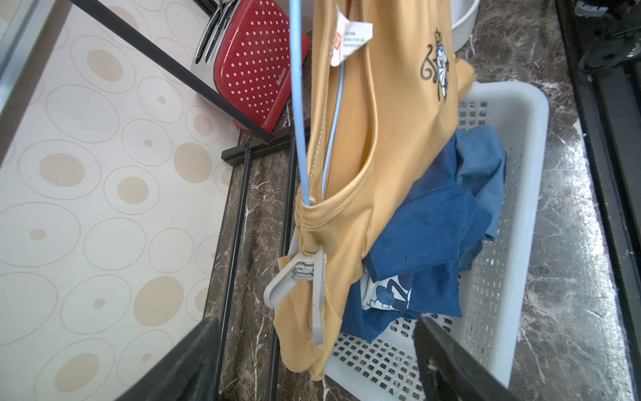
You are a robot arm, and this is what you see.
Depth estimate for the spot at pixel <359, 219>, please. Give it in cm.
17.3
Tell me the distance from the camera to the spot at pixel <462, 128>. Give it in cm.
29.8
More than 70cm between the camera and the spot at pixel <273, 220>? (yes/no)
No.
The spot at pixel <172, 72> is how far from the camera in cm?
38.0
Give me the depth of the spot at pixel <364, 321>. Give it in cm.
28.2
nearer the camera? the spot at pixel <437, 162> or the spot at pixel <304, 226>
spot at pixel <304, 226>
